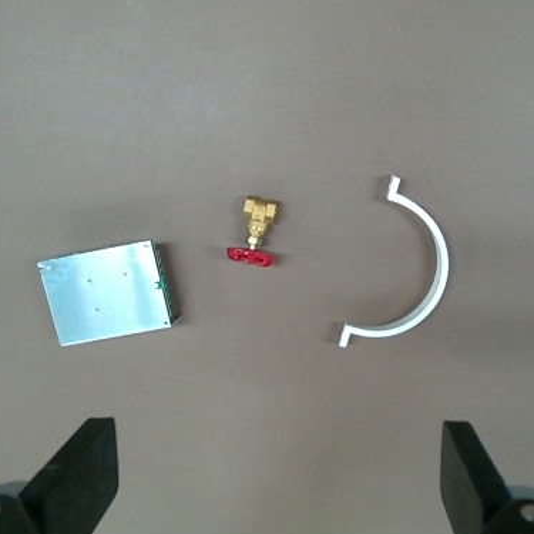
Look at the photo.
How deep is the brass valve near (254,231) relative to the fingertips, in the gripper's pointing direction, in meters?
Roughly 0.438 m ahead of the tips.

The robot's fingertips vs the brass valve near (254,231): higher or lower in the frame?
In the frame, the robot's fingertips appear lower than the brass valve near (254,231).

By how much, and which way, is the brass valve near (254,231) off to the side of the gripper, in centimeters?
5.5 cm left, roughly.

